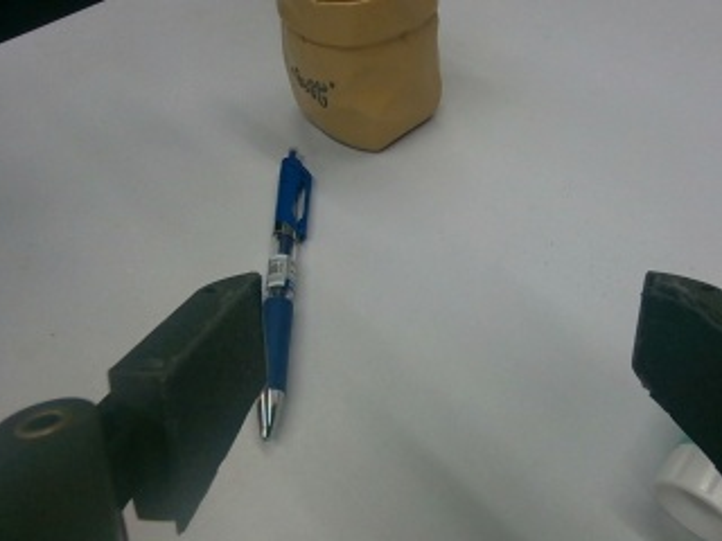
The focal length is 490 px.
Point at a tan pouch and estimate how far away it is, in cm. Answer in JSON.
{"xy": [362, 50], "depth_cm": 21.0}
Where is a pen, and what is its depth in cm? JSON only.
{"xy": [294, 188], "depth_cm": 23.1}
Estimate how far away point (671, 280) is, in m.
0.088
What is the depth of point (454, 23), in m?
0.329
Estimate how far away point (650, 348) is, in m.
0.090
